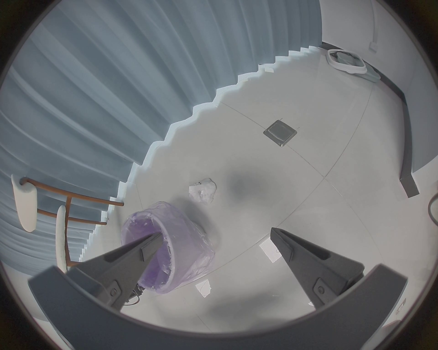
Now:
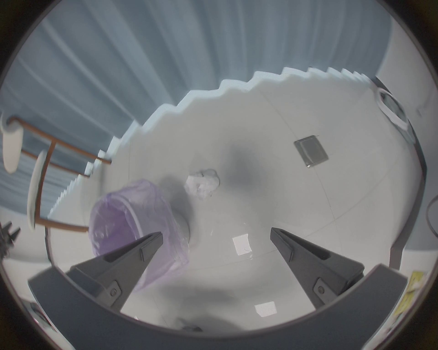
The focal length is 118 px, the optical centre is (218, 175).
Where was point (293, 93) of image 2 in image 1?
[251, 94]
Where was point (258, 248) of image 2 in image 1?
[266, 226]
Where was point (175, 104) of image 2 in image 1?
[163, 139]
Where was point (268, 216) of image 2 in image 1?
[264, 196]
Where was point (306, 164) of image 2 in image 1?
[279, 144]
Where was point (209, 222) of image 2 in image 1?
[218, 220]
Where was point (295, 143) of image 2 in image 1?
[264, 132]
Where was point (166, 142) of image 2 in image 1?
[165, 170]
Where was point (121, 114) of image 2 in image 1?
[121, 160]
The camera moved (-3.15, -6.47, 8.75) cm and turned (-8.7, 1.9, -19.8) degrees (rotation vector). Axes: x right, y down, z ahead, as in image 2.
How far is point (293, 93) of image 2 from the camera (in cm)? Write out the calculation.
Match in image 1: (251, 94)
Lens distortion: too large to triangulate
Depth by eye ≈ 45.3 cm
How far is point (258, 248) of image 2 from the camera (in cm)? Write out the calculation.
Match in image 1: (266, 226)
Lens distortion: too large to triangulate
Depth by eye ≈ 33.1 cm
